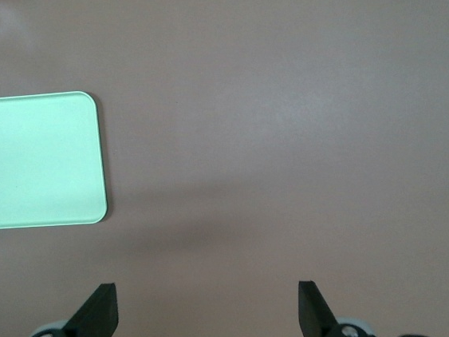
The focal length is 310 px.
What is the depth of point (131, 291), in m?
0.65
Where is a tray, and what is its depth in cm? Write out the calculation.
Location: (37, 176)
Opposite edges: (32, 95), (39, 225)
Size in the image = sqrt((39 - 32)^2 + (225 - 95)^2) = 130 px
True size: about 26.6 cm
Distance from the camera = focal length * true size / size in the image = 310 * 26.6 / 130 = 63.4 cm
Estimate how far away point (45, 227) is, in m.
0.64
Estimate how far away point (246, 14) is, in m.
0.58
